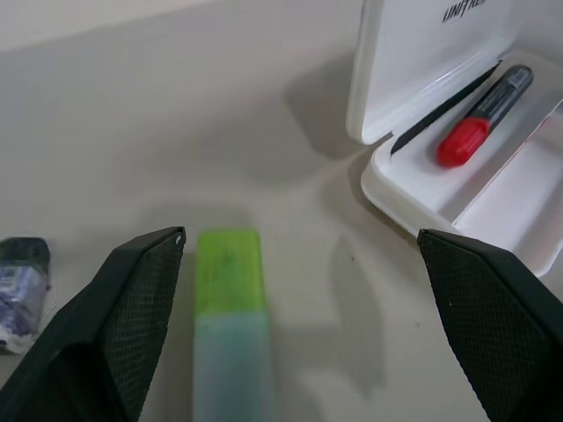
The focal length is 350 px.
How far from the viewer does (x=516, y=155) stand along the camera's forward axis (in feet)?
0.654

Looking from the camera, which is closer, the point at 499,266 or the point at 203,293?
the point at 499,266

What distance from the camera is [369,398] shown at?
121mm

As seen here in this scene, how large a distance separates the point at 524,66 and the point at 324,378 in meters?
0.244

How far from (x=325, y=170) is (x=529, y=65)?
17.5 cm

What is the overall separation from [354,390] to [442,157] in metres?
0.130

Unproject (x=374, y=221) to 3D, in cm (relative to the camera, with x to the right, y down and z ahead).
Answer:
(4.5, 0.4, 16.9)

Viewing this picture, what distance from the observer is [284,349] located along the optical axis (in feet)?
0.422

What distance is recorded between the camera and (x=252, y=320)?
11.6cm

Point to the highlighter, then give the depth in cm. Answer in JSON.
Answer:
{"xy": [230, 299], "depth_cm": 11.9}

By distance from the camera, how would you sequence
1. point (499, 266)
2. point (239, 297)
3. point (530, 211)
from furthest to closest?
1. point (530, 211)
2. point (239, 297)
3. point (499, 266)

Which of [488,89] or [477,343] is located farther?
[488,89]

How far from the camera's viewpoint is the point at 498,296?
0.068 m

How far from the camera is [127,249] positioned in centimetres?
7.8

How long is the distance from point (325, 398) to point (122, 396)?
0.263 ft

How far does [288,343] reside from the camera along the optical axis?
130 mm

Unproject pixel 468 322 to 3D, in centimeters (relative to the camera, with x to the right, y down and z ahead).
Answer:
(4.3, 2.5, 7.9)

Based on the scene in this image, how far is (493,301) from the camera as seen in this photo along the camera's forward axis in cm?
6.9
